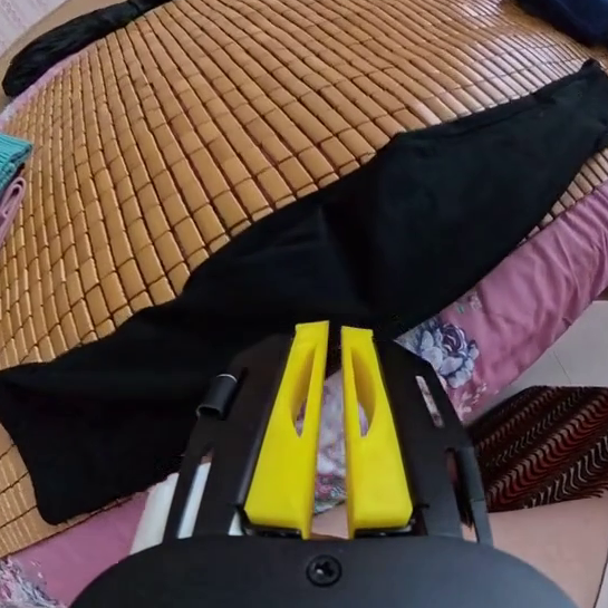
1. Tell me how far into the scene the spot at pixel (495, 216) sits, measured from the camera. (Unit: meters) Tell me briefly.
Measured from the camera, the spot at pixel (495, 216) is 0.238 meters away.
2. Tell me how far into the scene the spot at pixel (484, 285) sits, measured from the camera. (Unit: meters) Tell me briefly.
Measured from the camera, the spot at pixel (484, 285) is 0.240 meters away.
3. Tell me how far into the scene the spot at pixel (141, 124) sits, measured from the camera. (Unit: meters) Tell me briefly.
Measured from the camera, the spot at pixel (141, 124) is 0.334 meters away.
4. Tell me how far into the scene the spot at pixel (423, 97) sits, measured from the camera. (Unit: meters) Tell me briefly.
Measured from the camera, the spot at pixel (423, 97) is 0.294 meters away.
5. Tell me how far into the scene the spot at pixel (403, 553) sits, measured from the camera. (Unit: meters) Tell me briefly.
Measured from the camera, the spot at pixel (403, 553) is 0.043 meters away.
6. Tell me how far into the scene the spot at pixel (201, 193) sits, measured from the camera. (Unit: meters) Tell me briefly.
Measured from the camera, the spot at pixel (201, 193) is 0.291 meters away.
